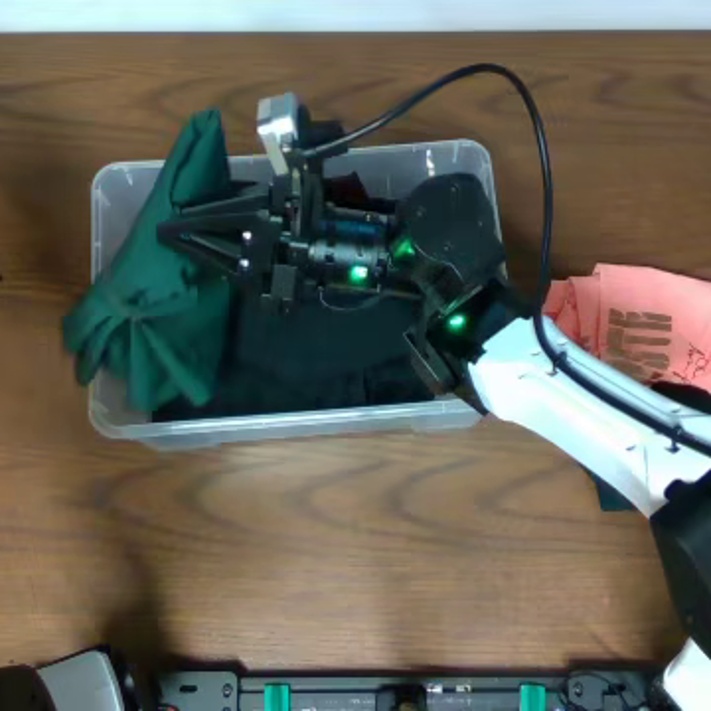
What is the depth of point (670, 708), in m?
0.684
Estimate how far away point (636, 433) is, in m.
0.496
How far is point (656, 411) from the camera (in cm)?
50.2
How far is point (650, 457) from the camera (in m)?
0.481
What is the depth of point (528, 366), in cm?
56.6
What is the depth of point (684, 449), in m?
0.477
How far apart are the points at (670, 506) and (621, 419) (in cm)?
6.8
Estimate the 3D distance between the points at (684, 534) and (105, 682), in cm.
44.6
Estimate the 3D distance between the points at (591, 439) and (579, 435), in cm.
1.2
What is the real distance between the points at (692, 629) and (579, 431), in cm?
12.4
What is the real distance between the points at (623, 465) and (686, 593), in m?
0.074
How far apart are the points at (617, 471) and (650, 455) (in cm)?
3.4
